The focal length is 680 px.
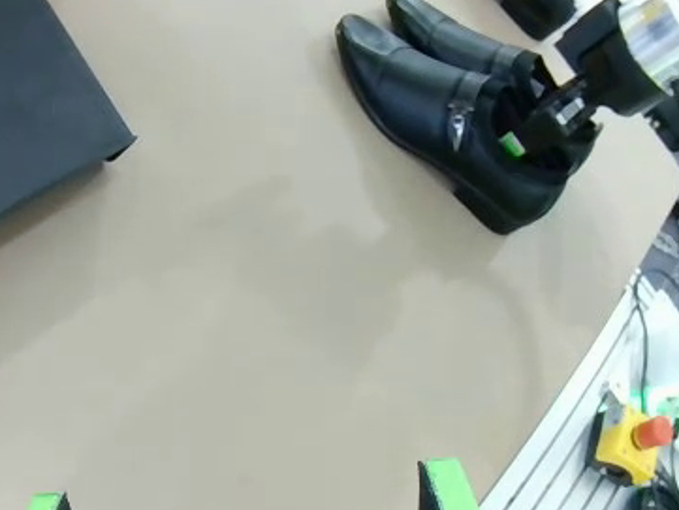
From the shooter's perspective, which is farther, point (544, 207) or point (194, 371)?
point (544, 207)

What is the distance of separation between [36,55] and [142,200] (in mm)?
139

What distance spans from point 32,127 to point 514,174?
42.3cm

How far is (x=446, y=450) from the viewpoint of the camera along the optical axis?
1.777ft

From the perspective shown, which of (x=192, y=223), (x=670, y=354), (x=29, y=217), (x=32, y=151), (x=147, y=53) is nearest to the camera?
(x=32, y=151)

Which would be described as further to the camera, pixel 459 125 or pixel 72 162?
pixel 459 125

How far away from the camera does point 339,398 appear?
1.689 feet

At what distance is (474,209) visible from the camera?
2.171 ft

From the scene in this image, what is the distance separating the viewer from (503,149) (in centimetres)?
62.5

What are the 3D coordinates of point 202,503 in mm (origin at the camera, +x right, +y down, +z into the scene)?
(-90, 167, 432)

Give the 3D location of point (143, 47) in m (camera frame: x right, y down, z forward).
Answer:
(-0.168, -0.186, 0.570)

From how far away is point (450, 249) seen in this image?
636 millimetres

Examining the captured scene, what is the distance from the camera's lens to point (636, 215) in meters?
0.82

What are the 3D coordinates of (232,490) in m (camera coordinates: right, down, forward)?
(-0.071, 0.161, 0.446)

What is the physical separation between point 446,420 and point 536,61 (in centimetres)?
38.2

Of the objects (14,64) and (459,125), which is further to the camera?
(459,125)

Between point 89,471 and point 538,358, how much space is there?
423mm

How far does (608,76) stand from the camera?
1.682 feet

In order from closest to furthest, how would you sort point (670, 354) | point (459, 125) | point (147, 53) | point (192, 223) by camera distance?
point (192, 223), point (147, 53), point (459, 125), point (670, 354)

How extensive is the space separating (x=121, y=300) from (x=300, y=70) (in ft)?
0.98

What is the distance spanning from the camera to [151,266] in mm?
487

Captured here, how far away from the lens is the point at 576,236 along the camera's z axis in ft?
2.43

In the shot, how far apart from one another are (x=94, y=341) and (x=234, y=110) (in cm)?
24.7
